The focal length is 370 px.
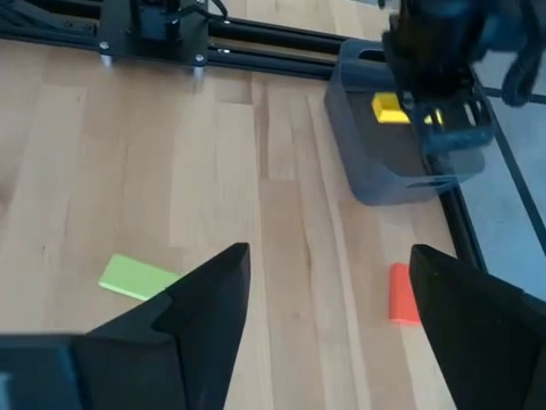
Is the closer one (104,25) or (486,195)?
(104,25)

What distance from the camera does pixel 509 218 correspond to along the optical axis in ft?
5.263

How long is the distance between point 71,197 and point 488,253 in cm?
159.2

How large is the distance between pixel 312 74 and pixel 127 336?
502 mm

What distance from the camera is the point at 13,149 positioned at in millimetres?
376

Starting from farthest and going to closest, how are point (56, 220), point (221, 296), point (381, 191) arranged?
point (381, 191) → point (56, 220) → point (221, 296)

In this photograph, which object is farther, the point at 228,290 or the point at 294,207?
the point at 294,207

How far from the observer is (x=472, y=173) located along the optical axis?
1.317ft

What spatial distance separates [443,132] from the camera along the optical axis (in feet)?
0.835

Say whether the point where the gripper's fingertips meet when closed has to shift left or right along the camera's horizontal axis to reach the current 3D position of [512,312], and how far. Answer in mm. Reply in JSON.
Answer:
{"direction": "right", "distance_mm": 26}

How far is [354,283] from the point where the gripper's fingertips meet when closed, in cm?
30.0

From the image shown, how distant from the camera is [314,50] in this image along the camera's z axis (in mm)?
531

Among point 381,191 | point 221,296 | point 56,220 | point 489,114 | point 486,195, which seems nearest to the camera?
point 221,296

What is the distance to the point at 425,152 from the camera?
0.267m

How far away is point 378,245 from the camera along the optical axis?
0.420 metres

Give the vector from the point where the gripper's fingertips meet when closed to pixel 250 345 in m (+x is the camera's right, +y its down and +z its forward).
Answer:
(-0.037, 0.112, 0.233)

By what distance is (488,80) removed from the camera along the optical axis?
201.4 cm

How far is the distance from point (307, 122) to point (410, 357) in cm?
30.2

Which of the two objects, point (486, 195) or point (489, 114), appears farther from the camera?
point (486, 195)

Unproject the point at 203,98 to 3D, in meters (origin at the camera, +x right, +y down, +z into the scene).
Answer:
(-0.085, -0.131, 0.457)

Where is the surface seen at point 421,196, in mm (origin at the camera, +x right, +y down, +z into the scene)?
(183, -10, 441)

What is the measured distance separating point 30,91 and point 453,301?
46.9 cm

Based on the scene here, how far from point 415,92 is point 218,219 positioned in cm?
22.7

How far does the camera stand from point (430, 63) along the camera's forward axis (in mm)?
271

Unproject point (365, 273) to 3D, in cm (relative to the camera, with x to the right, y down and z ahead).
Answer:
(10.3, 7.6, 40.0)

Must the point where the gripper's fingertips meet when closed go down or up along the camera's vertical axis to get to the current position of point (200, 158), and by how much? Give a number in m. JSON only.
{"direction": "up", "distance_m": 0.070}

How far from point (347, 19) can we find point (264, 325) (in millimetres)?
503
